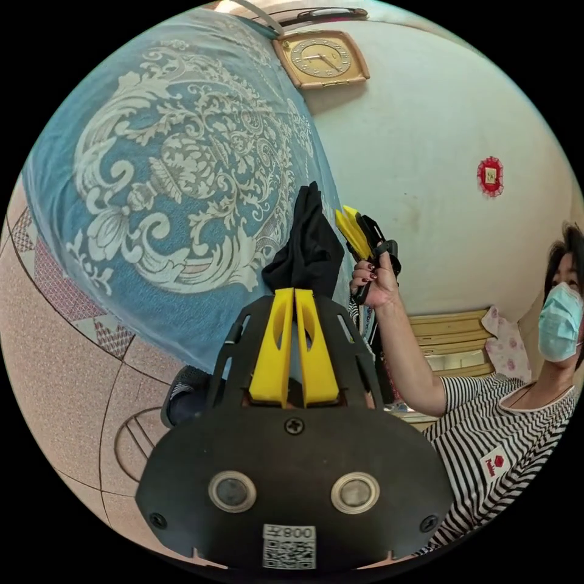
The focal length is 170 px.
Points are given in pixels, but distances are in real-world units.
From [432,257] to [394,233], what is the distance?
40.2cm

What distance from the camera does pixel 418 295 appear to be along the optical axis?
1.356 m

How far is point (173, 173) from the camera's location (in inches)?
3.56

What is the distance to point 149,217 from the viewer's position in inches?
3.21

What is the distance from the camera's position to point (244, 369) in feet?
0.228

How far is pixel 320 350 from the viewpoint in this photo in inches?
3.09

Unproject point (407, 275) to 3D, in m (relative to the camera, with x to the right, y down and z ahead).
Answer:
(0.942, -0.174, 1.218)

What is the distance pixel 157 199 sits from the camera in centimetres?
8.3

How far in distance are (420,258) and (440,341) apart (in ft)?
2.981

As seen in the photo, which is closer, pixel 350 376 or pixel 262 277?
pixel 350 376

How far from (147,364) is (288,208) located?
0.637 meters

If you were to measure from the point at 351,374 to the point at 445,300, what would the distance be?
1922mm

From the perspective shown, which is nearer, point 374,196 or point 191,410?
point 191,410

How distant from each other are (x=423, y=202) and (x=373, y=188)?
1.091 feet

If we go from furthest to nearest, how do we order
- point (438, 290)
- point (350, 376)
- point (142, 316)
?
1. point (438, 290)
2. point (142, 316)
3. point (350, 376)

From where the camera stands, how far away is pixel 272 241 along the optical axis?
23.9 centimetres

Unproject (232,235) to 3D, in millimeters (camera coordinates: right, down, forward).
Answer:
(-61, -61, 158)

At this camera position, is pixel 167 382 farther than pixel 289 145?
Yes

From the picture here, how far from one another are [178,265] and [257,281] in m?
0.097

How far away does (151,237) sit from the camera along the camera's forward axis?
85 millimetres

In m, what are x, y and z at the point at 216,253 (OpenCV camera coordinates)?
(-0.067, -0.037, 0.137)

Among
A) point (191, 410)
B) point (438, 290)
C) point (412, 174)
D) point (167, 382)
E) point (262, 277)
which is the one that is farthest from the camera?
point (438, 290)

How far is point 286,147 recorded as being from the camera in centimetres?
30.2
